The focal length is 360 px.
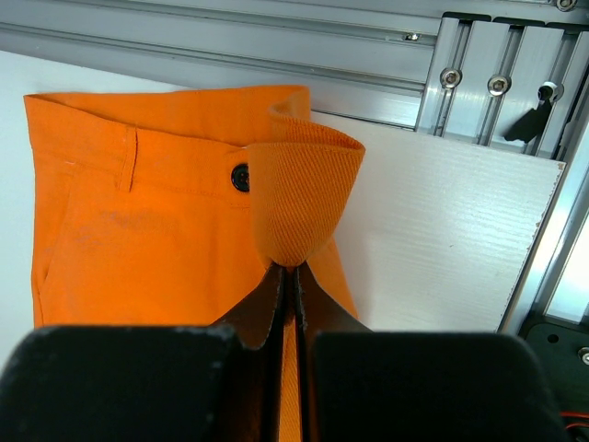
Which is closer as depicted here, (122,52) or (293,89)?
(293,89)

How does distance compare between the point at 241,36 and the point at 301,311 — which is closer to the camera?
the point at 301,311

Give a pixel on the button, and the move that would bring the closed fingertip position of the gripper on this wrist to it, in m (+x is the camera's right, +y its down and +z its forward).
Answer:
(239, 176), offset (-0.038, -0.050, 0.115)

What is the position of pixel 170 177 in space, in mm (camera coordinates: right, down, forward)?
(-99, -34, 284)

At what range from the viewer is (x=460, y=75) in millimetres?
233

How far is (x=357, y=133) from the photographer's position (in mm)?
245

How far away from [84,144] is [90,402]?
1.050 ft

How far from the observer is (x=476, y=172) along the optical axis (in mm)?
228

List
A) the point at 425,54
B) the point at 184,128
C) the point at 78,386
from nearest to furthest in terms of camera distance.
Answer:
the point at 78,386, the point at 425,54, the point at 184,128

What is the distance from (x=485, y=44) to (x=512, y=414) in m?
0.254

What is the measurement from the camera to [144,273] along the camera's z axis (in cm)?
30.9

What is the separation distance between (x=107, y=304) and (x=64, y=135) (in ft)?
0.499

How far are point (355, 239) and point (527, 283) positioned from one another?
0.116 meters

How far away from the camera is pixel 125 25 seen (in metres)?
0.293

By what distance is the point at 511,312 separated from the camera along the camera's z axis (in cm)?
24.3

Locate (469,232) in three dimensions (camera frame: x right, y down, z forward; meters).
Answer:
(0.115, 0.008, 0.238)

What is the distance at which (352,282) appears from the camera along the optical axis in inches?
10.63

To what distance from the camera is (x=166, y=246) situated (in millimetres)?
297
